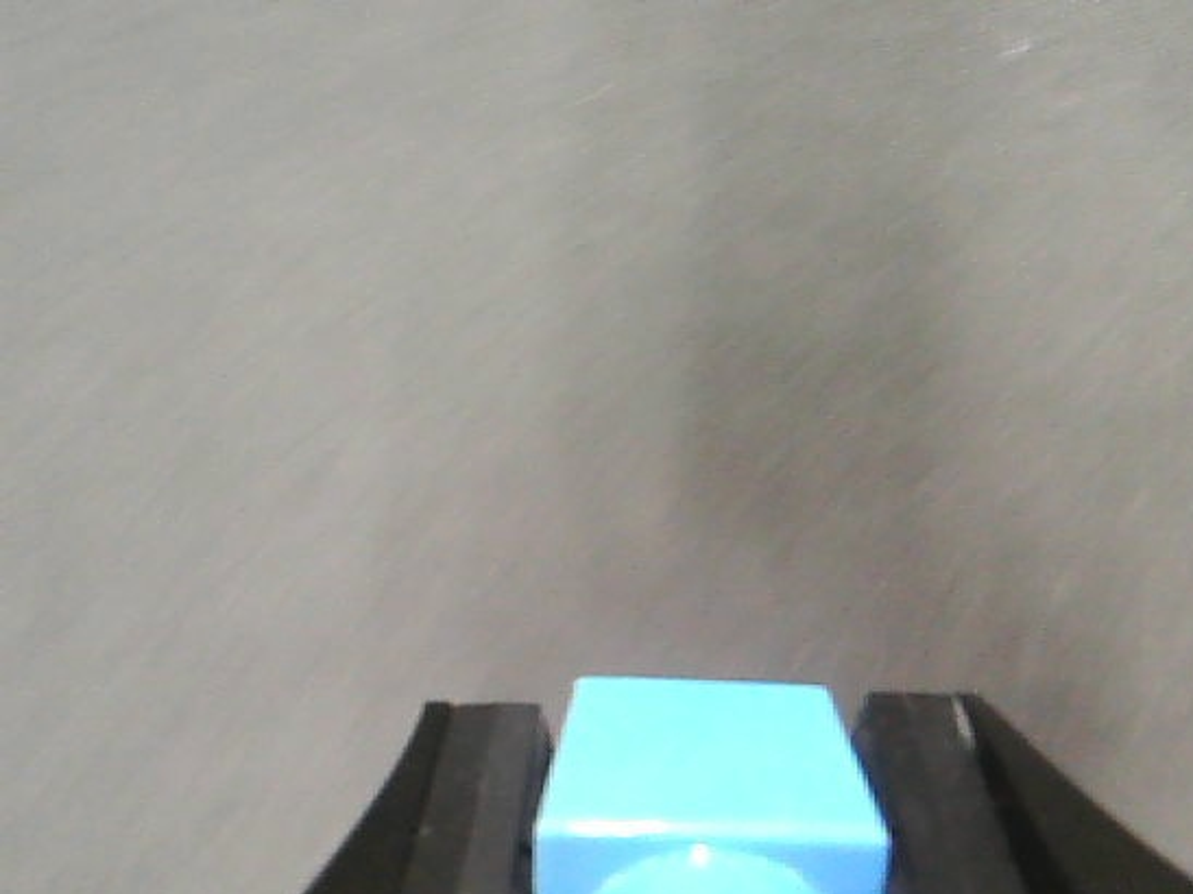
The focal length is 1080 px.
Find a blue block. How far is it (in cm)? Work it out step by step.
Position in the image: (709, 834)
Edges: (536, 843), (884, 870)
Span in the image = sqrt((884 - 536)**2 + (870 - 843)**2) = 349 px
True span ~ 2.8 cm
Depth = focal length * true span / span in the image = 1080 * 2.8 / 349 = 8.7 cm
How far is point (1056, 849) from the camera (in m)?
0.083
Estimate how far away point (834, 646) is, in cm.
22.8
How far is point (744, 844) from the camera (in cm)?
8.6
